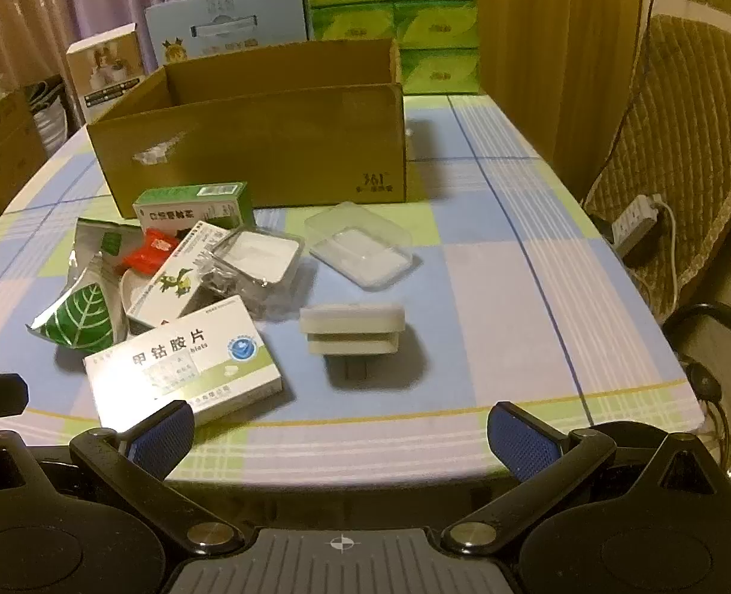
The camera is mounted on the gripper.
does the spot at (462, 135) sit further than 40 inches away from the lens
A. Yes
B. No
B.

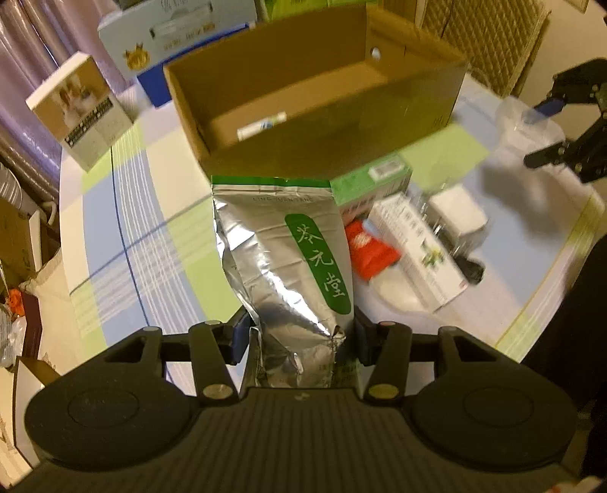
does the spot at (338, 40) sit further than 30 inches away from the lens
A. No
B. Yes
A.

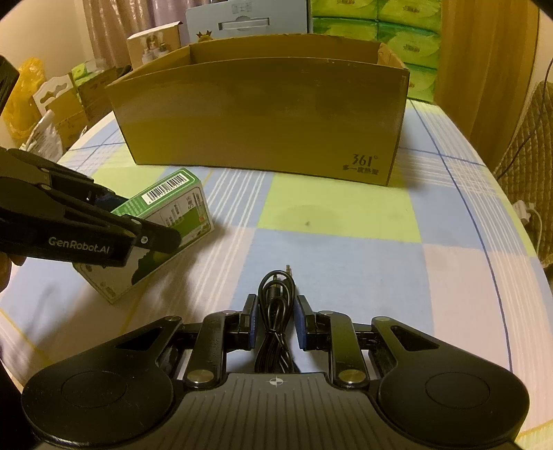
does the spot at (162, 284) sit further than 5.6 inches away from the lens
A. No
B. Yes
B.

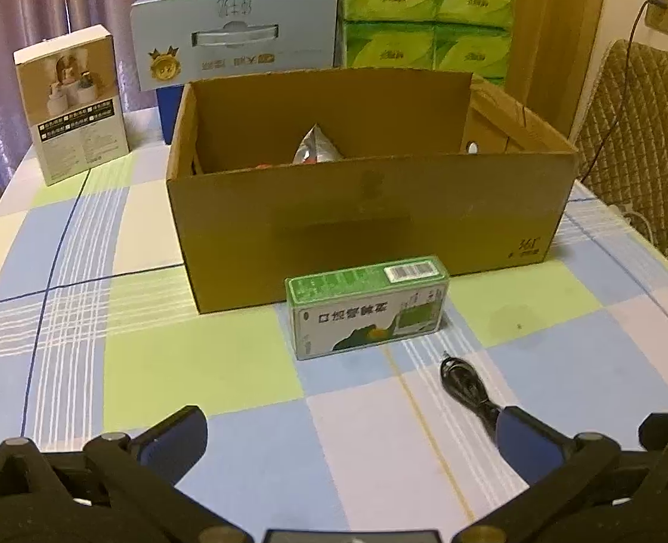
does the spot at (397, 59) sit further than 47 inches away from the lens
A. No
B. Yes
A.

